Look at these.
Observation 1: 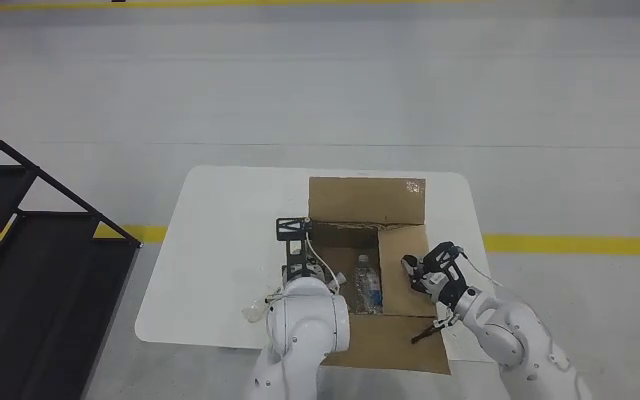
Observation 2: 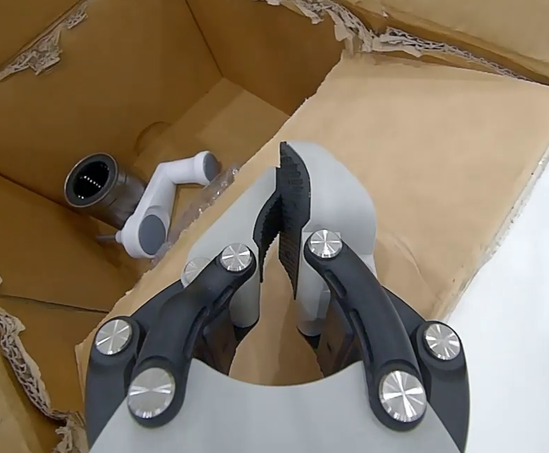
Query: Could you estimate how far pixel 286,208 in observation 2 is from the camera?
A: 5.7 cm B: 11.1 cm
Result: B
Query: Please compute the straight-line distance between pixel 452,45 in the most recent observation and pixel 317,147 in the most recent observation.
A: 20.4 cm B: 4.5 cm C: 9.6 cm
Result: C
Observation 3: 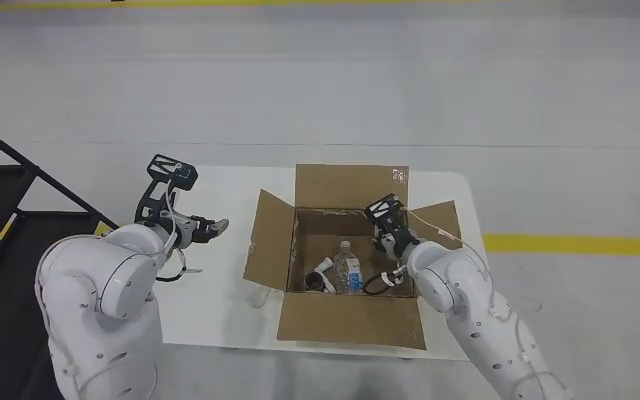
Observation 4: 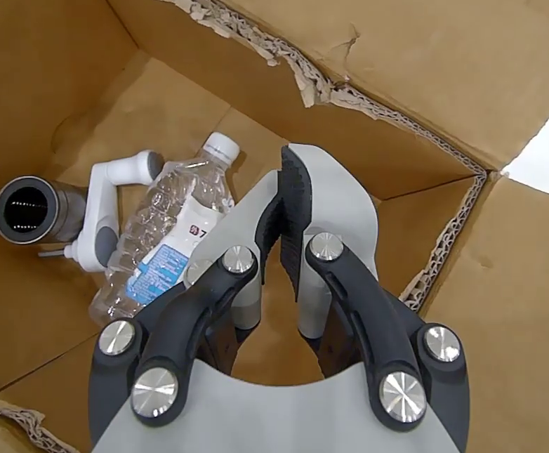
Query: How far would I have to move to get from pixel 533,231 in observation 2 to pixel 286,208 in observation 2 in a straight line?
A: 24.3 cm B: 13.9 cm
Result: A
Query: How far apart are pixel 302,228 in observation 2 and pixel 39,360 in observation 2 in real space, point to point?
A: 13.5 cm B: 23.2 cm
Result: A
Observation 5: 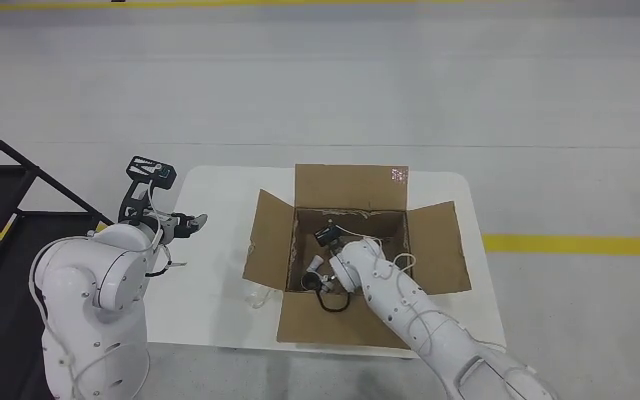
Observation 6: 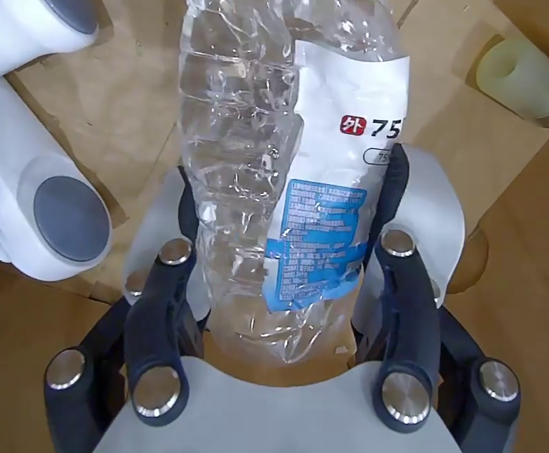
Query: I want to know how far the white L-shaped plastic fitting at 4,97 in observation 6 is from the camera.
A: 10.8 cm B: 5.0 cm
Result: A
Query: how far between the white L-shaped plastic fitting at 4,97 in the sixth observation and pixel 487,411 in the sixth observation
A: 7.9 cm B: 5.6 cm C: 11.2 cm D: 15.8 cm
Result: D
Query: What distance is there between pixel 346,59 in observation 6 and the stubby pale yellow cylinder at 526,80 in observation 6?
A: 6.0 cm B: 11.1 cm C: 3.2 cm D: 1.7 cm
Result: B
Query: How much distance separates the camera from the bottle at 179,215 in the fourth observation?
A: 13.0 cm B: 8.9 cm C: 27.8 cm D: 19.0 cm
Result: C
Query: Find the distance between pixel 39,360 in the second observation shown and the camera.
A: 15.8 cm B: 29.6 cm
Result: A
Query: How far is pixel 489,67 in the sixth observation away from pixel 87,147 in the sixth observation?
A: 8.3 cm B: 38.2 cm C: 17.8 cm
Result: C
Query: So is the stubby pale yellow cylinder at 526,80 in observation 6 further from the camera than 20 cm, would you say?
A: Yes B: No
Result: B
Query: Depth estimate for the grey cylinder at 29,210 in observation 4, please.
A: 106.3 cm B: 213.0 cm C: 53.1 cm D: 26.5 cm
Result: D
